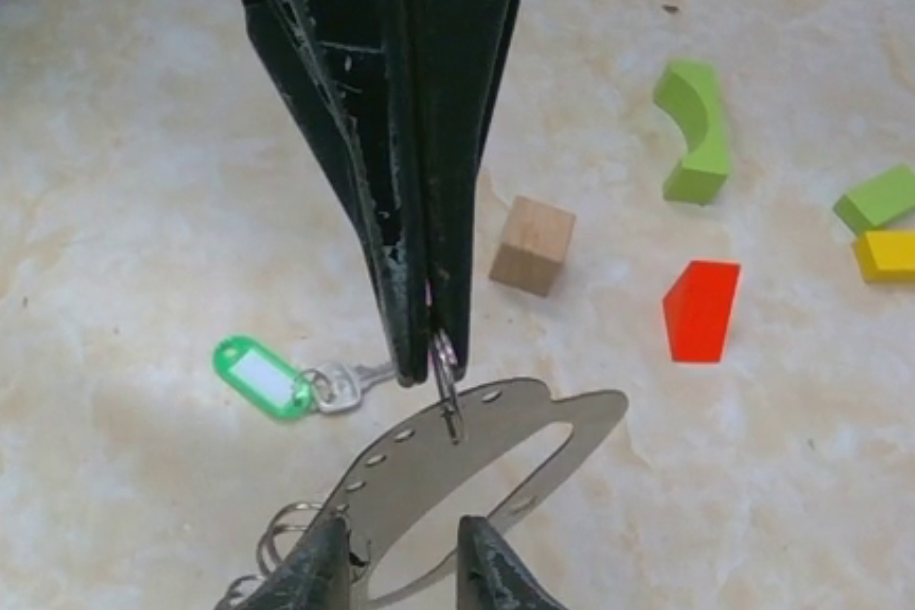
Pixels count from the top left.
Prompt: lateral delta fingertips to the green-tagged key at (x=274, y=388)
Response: Left 62 millimetres.

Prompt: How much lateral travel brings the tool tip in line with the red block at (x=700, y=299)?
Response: Right 131 millimetres.

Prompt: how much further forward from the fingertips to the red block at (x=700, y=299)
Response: 237 millimetres.

